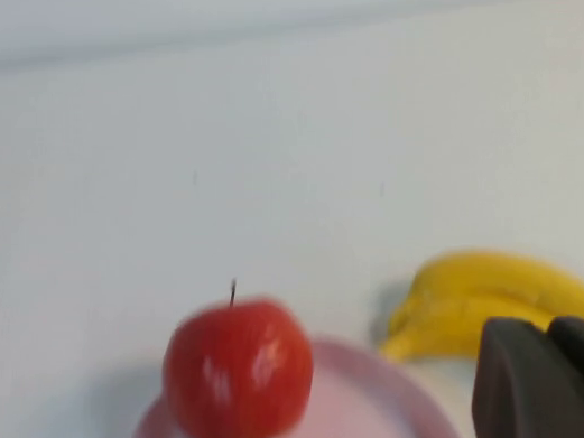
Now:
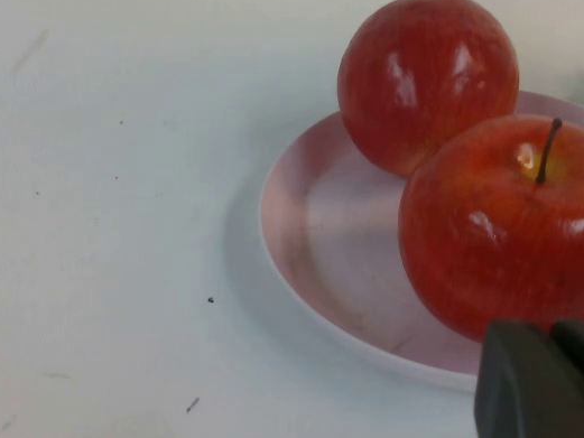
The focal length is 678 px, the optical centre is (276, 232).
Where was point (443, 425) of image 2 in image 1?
out of view
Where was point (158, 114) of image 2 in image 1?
[7, 370]
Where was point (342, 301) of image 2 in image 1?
out of view
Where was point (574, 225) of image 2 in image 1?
out of view
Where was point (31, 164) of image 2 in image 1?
out of view
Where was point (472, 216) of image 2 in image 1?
out of view
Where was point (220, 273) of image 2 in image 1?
out of view
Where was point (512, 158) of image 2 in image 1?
out of view
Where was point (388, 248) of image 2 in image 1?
out of view
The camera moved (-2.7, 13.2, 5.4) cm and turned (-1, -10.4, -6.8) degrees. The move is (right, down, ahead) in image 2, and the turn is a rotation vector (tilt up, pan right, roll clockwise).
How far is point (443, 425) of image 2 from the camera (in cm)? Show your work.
Match in image 1: out of view, so can't triangulate
Estimated depth ≈ 24.0 cm
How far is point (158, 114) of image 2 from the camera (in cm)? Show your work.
Match in image 1: (7, 370)
Lens distortion: small
Corrected for the turn = (7, 370) rotated by (1, 10.4, 6.8) degrees = (129, 327)
Parallax in y = 327 - 114 = 213 px
Pixels from centre = 327 - 232 = 95 px
Depth = (focal length · move down - pixels from centre · move ahead) / parallax = (678 · 13.2 - 95 · 5.4) / 213 = (8949.6 - 513) / 213 = 8436.6 / 213 = 39.6 cm
